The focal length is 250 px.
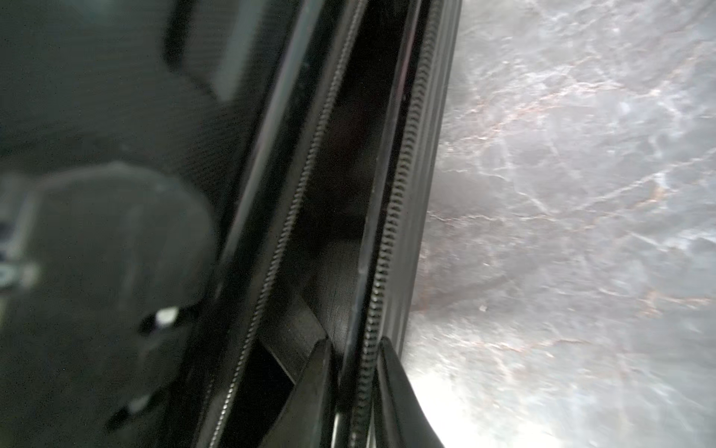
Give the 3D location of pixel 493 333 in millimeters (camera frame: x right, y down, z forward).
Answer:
(82, 62, 146)

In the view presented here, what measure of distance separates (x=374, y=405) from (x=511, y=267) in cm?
11.7

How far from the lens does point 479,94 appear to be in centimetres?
17.2

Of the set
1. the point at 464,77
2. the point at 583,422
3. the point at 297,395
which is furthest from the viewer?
the point at 464,77

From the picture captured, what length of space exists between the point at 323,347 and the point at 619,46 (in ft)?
0.74

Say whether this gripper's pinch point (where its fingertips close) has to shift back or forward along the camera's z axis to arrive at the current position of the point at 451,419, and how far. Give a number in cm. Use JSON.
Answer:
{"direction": "forward", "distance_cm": 5.2}

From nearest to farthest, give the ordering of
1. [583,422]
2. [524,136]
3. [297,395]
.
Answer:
1. [297,395]
2. [583,422]
3. [524,136]

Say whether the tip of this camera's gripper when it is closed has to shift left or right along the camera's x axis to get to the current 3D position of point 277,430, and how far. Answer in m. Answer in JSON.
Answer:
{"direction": "left", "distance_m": 0.018}

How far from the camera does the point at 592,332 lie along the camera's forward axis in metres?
0.13

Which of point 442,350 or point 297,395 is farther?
point 442,350

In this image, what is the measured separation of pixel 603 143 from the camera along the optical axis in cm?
14.3

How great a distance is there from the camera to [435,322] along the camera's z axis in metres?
0.16

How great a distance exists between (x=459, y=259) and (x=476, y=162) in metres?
0.06

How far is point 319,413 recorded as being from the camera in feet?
0.21

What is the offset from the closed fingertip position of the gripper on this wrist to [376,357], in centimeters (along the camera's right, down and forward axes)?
(0.7, -0.9, -1.4)

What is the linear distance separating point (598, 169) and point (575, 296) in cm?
6.8

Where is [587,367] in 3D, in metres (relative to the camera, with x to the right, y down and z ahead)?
(0.121, 0.072, 0.130)

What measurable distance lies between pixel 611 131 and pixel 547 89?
0.136 feet

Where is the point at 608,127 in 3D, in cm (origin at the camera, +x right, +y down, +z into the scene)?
(14.6, -4.9, 14.3)

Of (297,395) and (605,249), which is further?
(605,249)

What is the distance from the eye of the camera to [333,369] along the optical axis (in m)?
0.09

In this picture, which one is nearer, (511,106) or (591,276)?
(591,276)

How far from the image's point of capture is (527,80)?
163 mm

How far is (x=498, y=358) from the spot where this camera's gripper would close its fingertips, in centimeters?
9.9

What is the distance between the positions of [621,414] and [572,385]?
0.02m

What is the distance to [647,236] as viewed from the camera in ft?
0.42

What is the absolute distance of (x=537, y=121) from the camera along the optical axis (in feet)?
0.51
